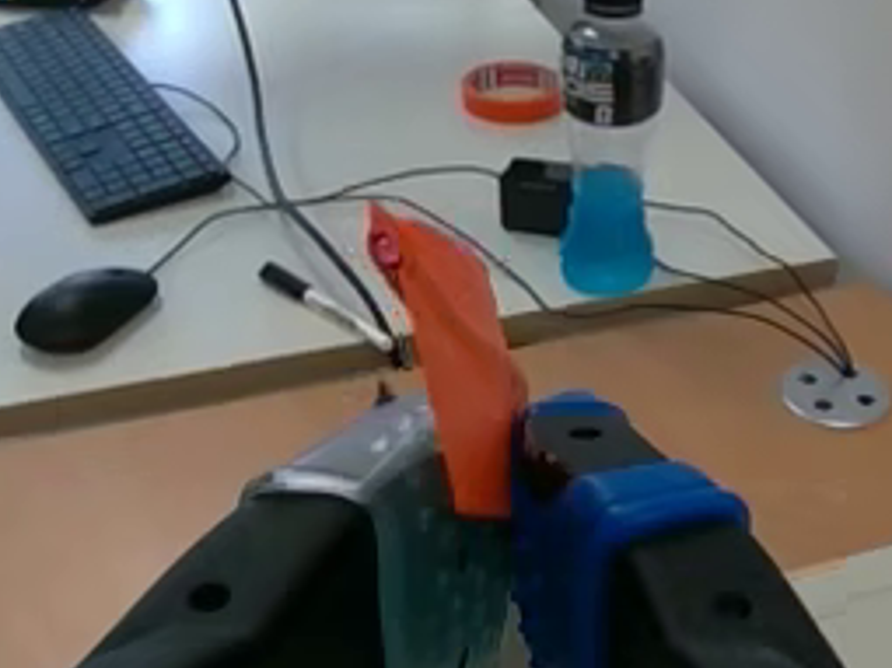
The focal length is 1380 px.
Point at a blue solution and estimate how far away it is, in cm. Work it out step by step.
Position in the image: (610, 246)
Endpoints: (606, 166), (606, 295)
Apparent size = 295 - 166 = 129 px
True size ≈ 9.3 cm
Distance = focal length * true size / apparent size = 1380 * 9.3 / 129 = 99.5 cm
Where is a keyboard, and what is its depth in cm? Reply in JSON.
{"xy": [99, 124], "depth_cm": 115.3}
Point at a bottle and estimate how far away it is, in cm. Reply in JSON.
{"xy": [610, 54], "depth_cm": 88.3}
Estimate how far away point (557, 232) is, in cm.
104.7
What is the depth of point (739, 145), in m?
1.217
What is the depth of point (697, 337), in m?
0.975
